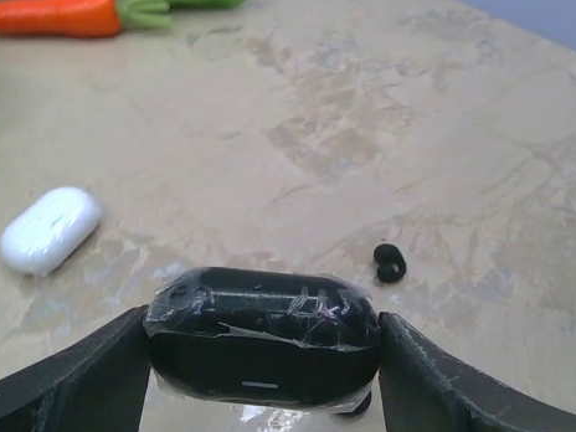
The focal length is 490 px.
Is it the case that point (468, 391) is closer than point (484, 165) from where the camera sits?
Yes

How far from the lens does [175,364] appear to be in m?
0.126

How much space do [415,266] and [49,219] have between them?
23.8 centimetres

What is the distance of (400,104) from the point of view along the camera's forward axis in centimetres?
46.0

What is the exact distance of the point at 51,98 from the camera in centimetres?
41.8

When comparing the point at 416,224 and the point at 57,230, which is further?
the point at 416,224

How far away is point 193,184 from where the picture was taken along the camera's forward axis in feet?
1.193

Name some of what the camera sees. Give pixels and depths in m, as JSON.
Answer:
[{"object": "black charging case", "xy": [262, 338], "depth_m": 0.124}]

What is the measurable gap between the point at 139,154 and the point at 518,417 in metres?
0.351

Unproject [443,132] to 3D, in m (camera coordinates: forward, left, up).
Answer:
(0.438, -0.140, 0.074)

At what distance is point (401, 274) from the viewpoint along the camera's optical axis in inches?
12.47

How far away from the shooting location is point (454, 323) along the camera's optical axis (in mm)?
301

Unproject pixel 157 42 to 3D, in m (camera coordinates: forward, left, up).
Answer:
(0.496, 0.131, 0.172)

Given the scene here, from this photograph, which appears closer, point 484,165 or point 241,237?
point 241,237

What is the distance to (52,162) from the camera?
0.367 meters

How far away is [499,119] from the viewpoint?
461mm

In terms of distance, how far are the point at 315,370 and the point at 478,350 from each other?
0.200 m

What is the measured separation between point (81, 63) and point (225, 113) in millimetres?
150
